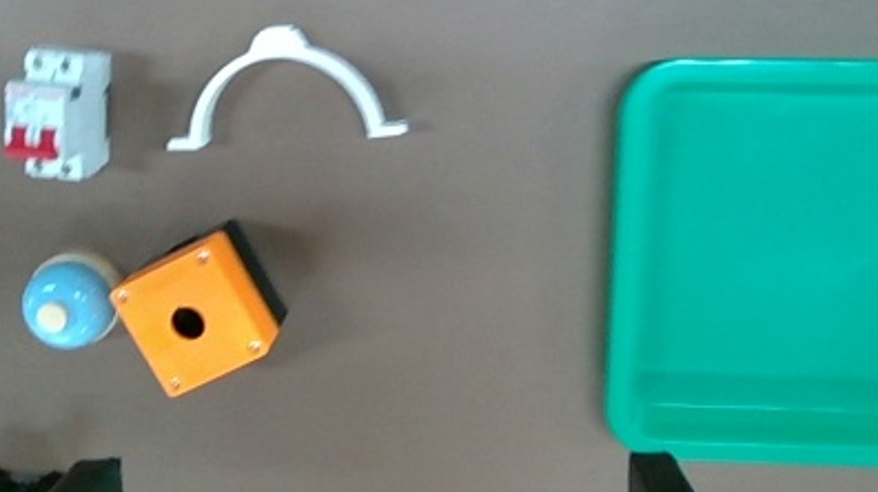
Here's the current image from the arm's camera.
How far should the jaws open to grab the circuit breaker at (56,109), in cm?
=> 6.2 cm
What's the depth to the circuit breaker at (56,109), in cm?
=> 50.1 cm
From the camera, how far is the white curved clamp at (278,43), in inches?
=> 21.1 in
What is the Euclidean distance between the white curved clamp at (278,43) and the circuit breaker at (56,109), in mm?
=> 136 mm
